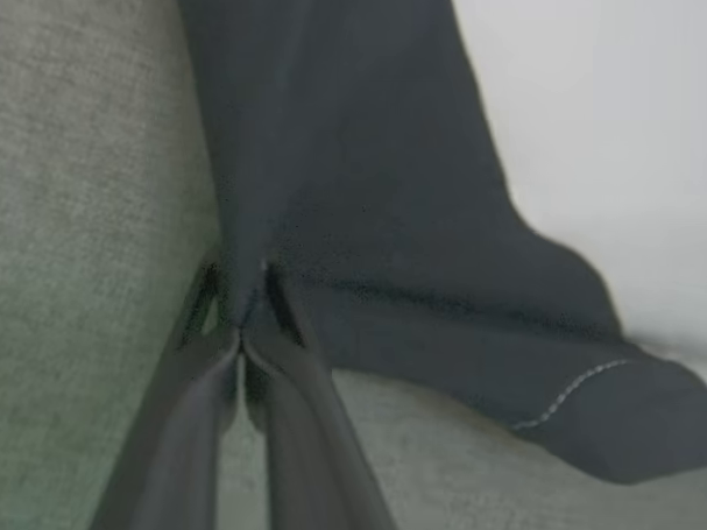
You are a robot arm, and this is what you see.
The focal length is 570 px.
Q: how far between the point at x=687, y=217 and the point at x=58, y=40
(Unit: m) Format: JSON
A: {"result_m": 0.189}
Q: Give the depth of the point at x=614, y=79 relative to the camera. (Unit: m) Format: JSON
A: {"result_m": 0.191}
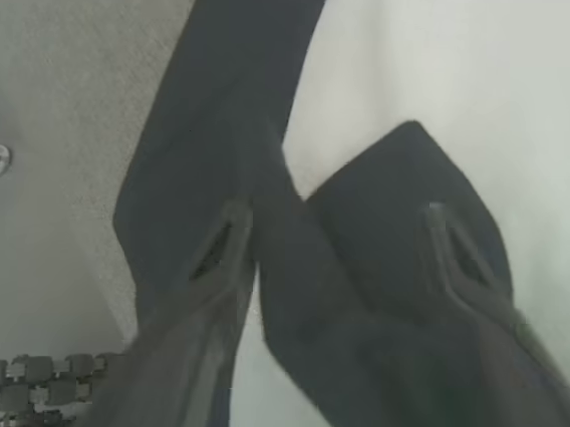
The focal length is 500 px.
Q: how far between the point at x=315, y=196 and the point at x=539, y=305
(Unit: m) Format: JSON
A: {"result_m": 0.066}
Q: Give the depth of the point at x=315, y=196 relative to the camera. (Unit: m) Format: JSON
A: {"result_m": 0.147}
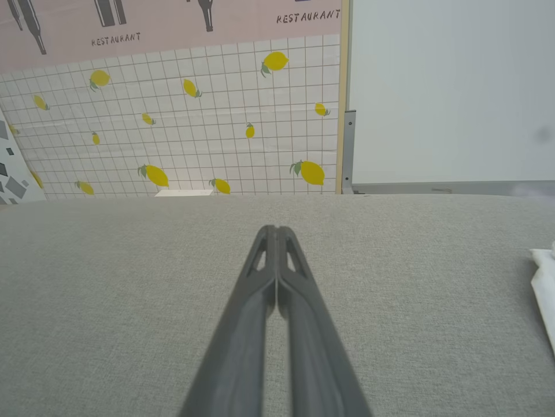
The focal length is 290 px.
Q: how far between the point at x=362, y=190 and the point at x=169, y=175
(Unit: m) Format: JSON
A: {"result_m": 0.773}
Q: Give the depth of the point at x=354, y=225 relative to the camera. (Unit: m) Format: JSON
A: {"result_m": 0.396}
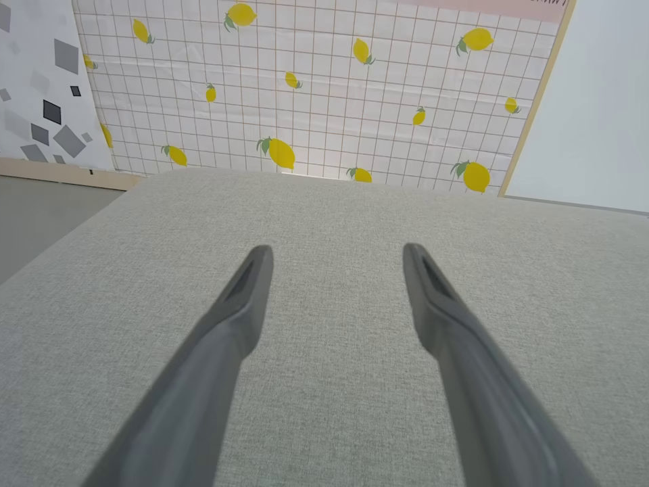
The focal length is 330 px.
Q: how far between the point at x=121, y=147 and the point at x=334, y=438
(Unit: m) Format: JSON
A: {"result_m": 1.182}
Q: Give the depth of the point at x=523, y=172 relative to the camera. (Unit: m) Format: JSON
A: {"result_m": 1.136}
